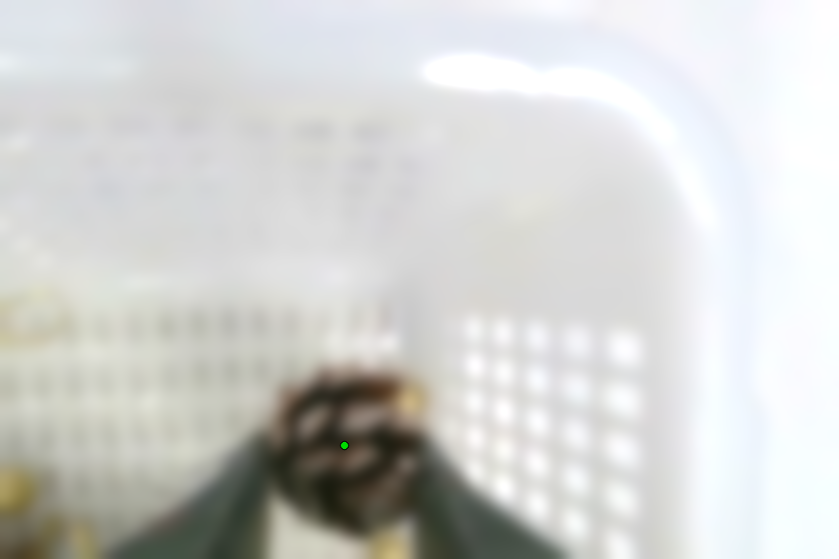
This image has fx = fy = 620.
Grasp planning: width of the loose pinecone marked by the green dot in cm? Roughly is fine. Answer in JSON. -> {"result_cm": 3}
